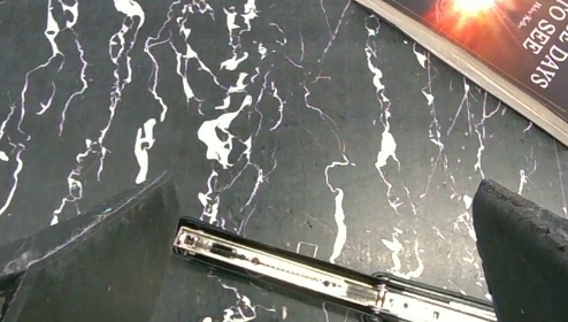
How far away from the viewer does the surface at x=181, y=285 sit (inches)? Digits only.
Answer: 13.6
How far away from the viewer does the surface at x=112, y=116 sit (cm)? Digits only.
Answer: 38.5
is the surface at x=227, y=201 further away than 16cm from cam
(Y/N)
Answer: Y
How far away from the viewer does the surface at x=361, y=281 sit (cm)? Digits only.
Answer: 31.2
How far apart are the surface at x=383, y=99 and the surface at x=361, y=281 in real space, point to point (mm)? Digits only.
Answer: 138
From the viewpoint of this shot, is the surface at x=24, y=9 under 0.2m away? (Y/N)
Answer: N
